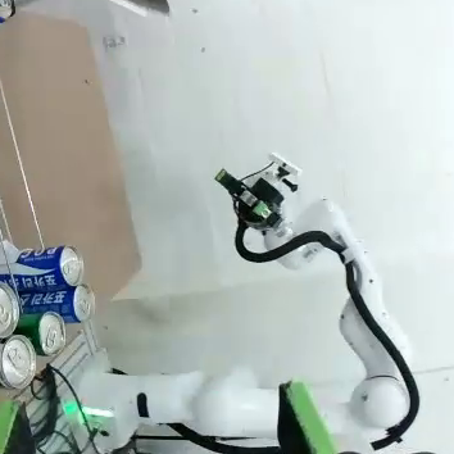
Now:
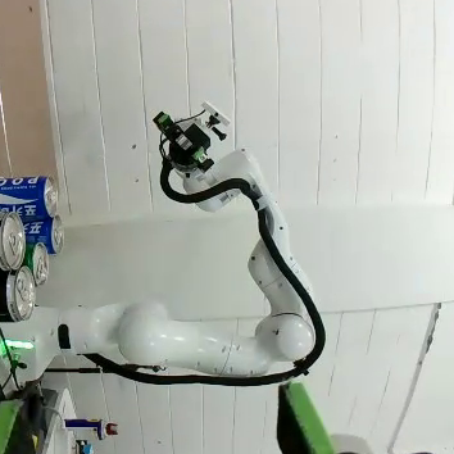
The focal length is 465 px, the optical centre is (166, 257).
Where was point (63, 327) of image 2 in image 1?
[141, 396]
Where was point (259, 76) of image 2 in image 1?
[355, 121]
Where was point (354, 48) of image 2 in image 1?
[447, 76]
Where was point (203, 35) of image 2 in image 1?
[291, 86]
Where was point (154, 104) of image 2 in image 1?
[253, 163]
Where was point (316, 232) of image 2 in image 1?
[434, 281]
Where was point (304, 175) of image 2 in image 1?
[415, 220]
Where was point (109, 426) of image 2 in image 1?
out of view
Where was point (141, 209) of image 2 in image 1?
[251, 272]
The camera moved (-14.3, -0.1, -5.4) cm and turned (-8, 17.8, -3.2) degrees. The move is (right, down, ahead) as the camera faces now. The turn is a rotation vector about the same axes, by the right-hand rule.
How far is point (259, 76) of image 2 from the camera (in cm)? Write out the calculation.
Match in image 1: (355, 121)
Lens distortion: too large to triangulate
Estimated depth: about 183.2 cm
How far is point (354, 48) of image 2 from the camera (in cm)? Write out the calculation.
Match in image 1: (447, 76)
Lens distortion: too large to triangulate
Estimated depth: about 177.1 cm
